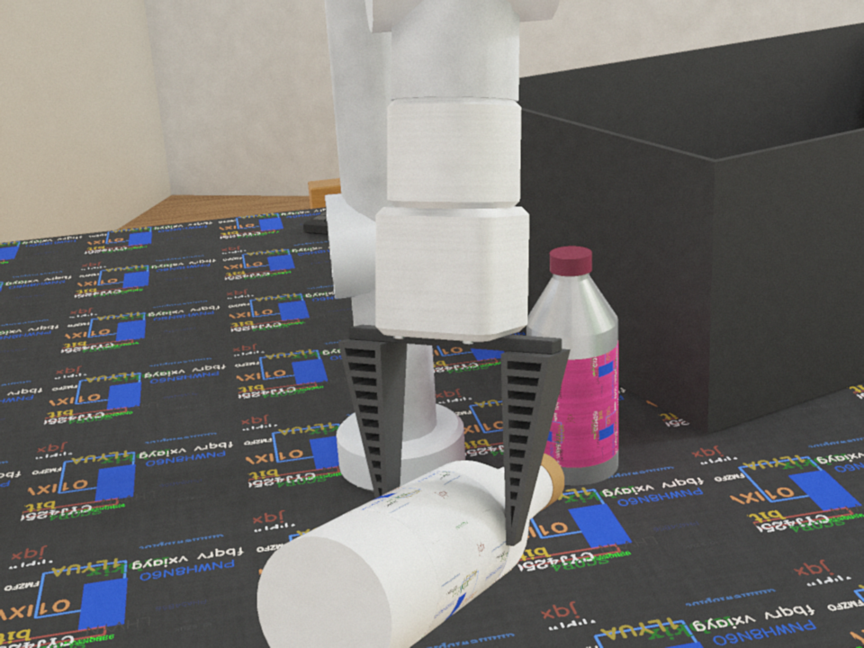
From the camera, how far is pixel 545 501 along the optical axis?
2.101ft

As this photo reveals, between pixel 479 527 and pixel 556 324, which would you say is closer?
pixel 479 527

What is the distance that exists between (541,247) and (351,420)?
279 mm

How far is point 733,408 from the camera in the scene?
3.162ft

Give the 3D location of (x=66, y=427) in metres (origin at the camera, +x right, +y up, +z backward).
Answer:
(-0.316, -0.090, -1.043)

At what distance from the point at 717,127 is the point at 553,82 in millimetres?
240

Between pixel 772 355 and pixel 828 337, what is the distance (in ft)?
0.200

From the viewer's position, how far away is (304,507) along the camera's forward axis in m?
0.891

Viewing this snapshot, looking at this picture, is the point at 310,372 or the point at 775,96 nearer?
the point at 310,372

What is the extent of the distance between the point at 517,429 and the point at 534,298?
0.621 m

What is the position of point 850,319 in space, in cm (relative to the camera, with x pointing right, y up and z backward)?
(34.7, 0.4, -100.0)

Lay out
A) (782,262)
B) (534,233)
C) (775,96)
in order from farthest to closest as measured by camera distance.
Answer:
(775,96) → (534,233) → (782,262)

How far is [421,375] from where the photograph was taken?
894mm

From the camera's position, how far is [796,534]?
818mm

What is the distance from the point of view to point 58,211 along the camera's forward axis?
13.478 ft

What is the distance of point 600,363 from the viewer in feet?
2.844

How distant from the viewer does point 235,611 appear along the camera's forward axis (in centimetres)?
77.2
